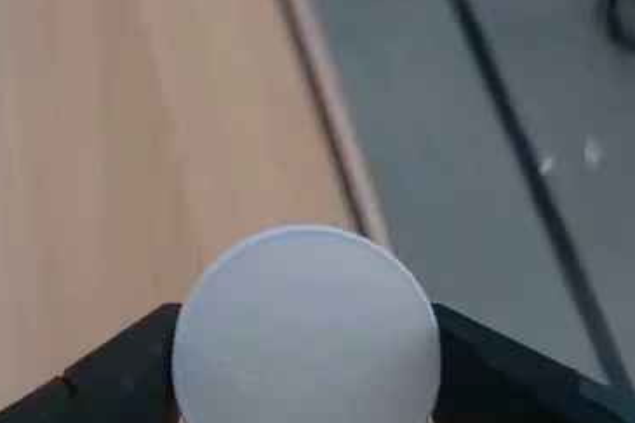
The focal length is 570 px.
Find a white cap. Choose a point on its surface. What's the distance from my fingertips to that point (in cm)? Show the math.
Where the fingertips would meet: pixel (310, 326), depth ≈ 10.9 cm
White cap: pixel (307, 343), depth ≈ 9.1 cm
Ahead = object depth - fingertip depth = 9.1 - 10.9 = -1.8 cm
Right of the fingertips ≈ -0.2 cm
Down from the fingertips ≈ 0.0 cm
Total distance = √(ahead² + right² + down²) = √((-1.8)² + (-0.2)² + 0.0²) = 1.8 cm
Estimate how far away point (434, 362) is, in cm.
9.4
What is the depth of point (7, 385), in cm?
20.4
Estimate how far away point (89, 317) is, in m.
0.22
